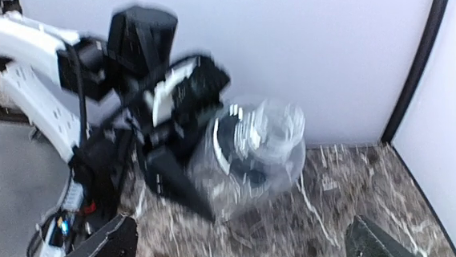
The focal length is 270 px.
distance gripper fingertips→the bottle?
6.5 cm

